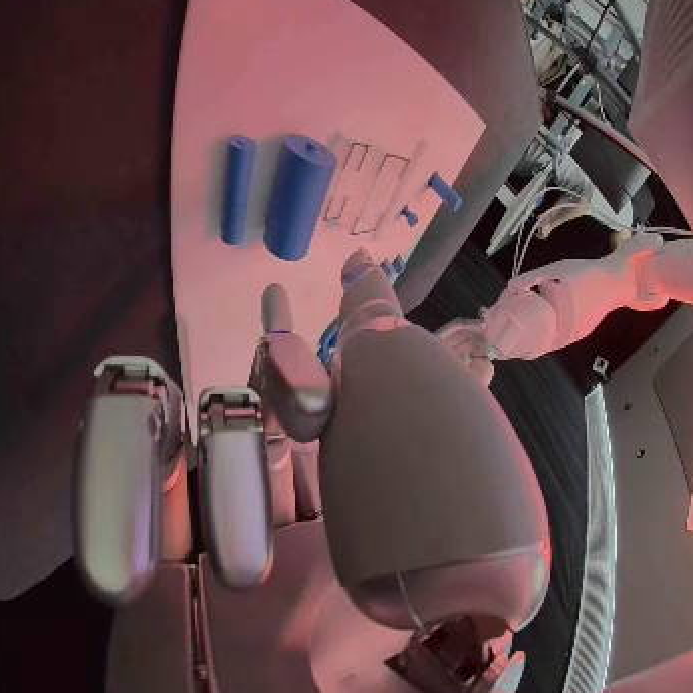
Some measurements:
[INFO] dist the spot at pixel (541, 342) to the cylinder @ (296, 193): 0.387 meters
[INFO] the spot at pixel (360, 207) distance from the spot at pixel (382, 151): 0.051 meters
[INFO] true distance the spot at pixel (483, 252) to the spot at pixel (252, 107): 2.656 meters
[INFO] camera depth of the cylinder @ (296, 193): 0.141 meters
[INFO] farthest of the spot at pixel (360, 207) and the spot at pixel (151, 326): the spot at pixel (360, 207)
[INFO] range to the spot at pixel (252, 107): 0.112 meters
